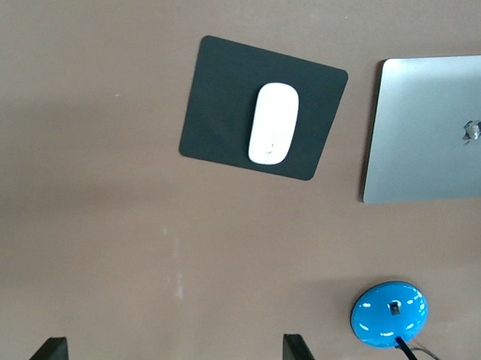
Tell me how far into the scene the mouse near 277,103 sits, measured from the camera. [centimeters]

Looks like 48.4 cm.

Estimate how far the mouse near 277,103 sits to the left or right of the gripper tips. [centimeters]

11.3 cm right, approximately.

